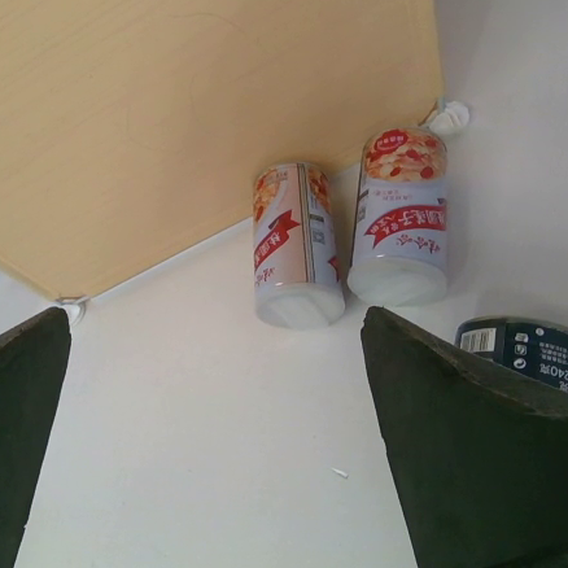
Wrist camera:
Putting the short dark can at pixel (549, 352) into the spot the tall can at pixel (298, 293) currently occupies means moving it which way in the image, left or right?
left
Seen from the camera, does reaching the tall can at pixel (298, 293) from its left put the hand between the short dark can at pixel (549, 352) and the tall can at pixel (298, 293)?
no
